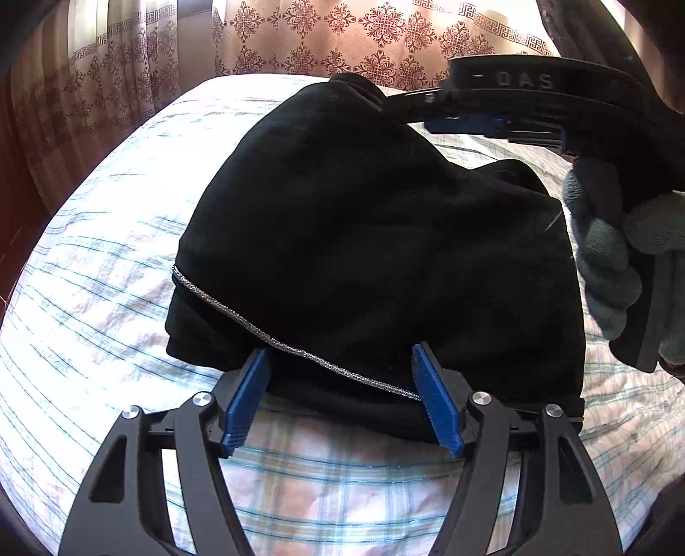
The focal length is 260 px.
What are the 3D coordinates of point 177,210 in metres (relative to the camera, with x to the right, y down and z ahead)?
(-0.130, -0.056, 0.177)

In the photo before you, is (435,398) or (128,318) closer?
(435,398)

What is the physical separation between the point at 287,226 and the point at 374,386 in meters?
0.08

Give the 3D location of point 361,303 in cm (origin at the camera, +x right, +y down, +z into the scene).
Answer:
(0.9, 0.9, 11.1)

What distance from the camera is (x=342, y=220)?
11.7cm

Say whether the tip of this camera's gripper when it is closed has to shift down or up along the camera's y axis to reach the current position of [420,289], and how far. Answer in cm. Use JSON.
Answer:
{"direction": "up", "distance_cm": 3.1}

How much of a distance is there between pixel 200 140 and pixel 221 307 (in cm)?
26.3

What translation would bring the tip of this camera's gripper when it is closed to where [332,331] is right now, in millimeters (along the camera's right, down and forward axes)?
(-3, -14, -21)

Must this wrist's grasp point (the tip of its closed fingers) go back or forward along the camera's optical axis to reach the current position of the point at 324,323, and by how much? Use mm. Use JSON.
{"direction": "back", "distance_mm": 21}

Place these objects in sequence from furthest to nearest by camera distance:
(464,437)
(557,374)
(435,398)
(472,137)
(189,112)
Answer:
(472,137)
(189,112)
(557,374)
(435,398)
(464,437)

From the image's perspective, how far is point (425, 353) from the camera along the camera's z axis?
0.10 m

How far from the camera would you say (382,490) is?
9.5 cm

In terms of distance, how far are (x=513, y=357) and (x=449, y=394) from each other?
0.07 meters

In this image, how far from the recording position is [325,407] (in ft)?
0.36

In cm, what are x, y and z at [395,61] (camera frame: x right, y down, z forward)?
(15.0, -59.0, 51.4)

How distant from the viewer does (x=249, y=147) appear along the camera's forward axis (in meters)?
0.11

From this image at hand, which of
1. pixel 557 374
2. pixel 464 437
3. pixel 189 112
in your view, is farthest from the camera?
pixel 189 112

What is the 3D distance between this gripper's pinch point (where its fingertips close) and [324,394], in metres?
0.03

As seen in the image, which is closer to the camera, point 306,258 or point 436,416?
point 436,416

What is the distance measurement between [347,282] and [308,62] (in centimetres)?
80.0

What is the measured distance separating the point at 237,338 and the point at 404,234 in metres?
0.09

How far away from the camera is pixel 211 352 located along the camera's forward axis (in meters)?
0.10

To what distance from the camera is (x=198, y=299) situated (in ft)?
0.32

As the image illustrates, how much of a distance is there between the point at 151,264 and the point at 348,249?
0.14m

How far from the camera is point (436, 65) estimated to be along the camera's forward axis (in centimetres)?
51.8

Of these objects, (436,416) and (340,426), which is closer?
(436,416)

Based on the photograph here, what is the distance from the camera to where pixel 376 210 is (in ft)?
0.41
